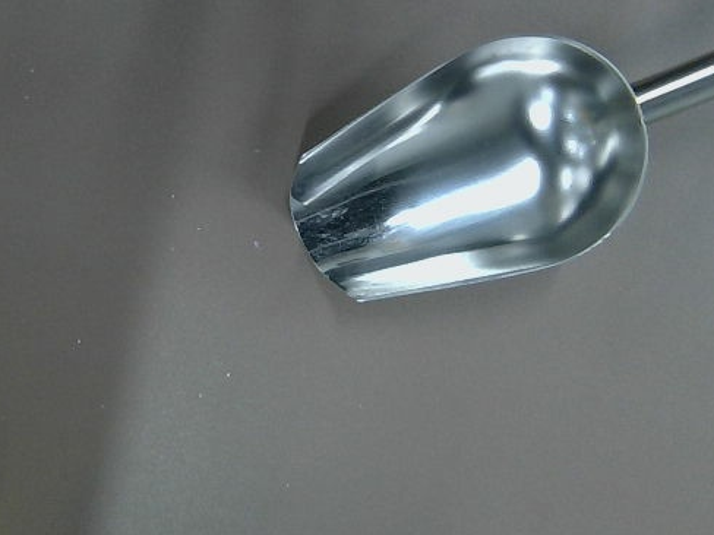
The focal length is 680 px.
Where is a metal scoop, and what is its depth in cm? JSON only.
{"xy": [498, 167], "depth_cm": 29.3}
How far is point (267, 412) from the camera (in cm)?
31.8
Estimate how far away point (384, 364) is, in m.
0.320
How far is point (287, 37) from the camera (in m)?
0.304
